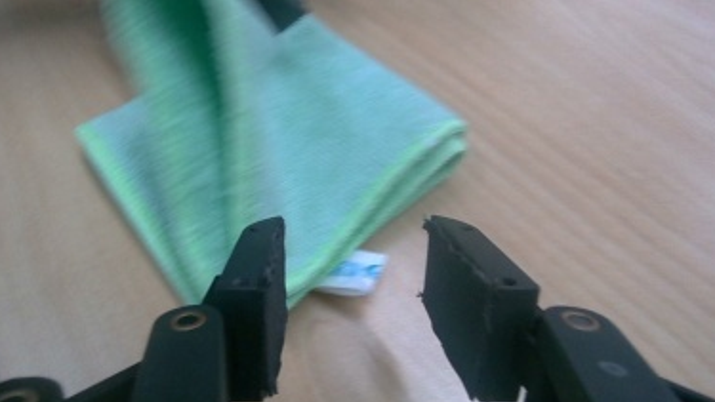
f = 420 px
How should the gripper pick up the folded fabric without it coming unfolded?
Pinch all the folded layers together firmly and lift slowly so they stay stacked.

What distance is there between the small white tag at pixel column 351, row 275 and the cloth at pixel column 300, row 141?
6.1 centimetres

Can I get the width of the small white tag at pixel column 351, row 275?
1.5 centimetres

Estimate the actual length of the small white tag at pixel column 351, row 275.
2.3 centimetres

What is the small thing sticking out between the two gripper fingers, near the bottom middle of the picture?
A white tag with blue markings

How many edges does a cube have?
A cube has twelve edges.

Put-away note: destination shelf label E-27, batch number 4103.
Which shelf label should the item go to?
The item should go to the shelf labelled E-27.

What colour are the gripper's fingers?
The gripper's fingers are black.

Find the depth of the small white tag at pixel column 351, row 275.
15.1 centimetres

